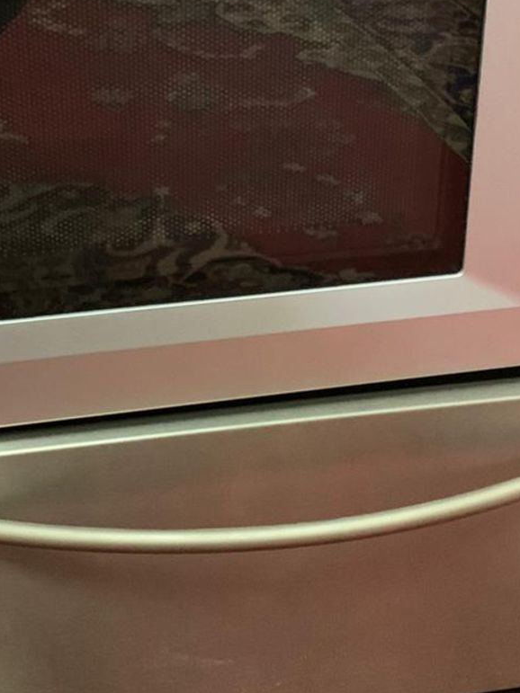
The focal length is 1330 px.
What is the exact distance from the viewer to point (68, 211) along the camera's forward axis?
73 centimetres

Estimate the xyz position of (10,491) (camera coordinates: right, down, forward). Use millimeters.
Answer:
(-143, 82, 766)

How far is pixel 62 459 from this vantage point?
2.50ft

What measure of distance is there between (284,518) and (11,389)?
19 cm

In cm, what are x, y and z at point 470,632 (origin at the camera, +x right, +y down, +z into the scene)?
(14, 19, 89)

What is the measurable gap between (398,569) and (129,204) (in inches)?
11.6

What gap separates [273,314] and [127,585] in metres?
0.19

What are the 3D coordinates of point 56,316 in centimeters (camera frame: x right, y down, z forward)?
(-11, -2, 74)

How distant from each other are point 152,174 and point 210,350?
0.11 m

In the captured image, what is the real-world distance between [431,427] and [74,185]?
26 centimetres

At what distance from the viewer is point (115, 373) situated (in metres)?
0.76

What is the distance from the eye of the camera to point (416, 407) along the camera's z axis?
80cm

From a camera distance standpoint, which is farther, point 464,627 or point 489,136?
point 464,627

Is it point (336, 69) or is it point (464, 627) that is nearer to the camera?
point (336, 69)

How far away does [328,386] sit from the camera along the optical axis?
0.80m

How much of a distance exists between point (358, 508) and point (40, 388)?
0.70 feet

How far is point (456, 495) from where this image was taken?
83cm

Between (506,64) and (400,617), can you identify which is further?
(400,617)

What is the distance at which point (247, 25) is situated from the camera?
0.70 metres

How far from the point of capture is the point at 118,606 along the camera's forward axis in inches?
32.2

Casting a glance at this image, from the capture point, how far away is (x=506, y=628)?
0.90 metres
